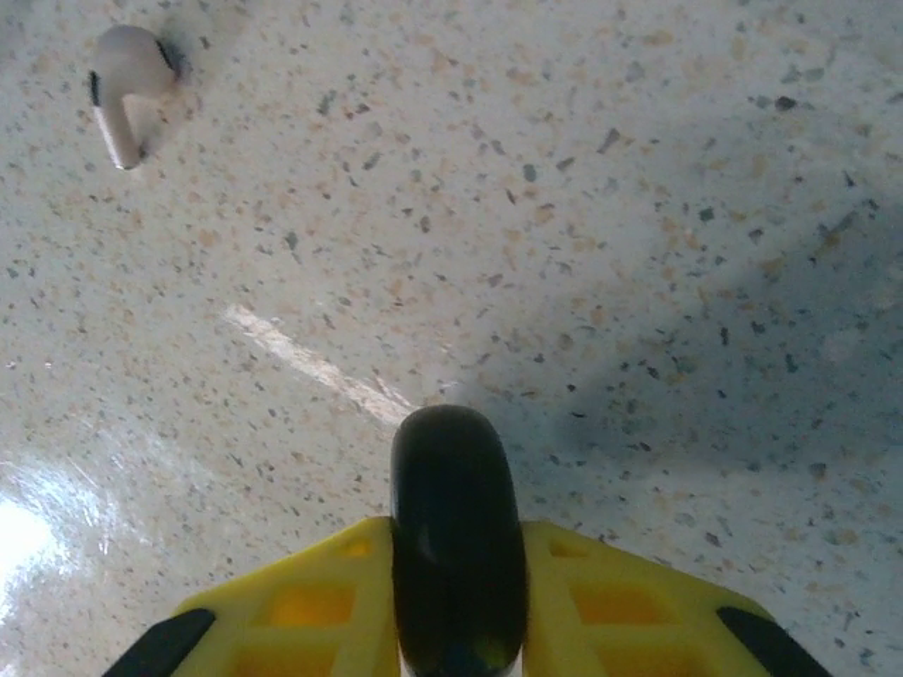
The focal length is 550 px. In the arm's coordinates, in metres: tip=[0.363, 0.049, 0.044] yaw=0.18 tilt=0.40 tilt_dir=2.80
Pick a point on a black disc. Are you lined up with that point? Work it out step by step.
Black disc: at (452, 495)
Where the gripper would land: (461, 549)
Error right in the image ~ 0.002 m
Error up in the image ~ 0.016 m
Image right, in the arm's axes = (cos(yaw), sin(yaw)) = (cos(0.18), sin(0.18)) = (0.984, 0.179)
Image up, in the arm's axes = (-sin(yaw), cos(yaw)) = (-0.179, 0.984)
Move = error right * image right + error up * image up = 0.002 * (0.984, 0.179) + 0.016 * (-0.179, 0.984) = (-0.001, 0.016) m
New position = tip + move = (0.363, 0.049) + (-0.001, 0.016) = (0.362, 0.065) m
Distance to move = sqrt((-0.001)**2 + 0.016**2) = 0.016 m
Lined up (within 0.02 m)? 0.016 < 0.02, so yes
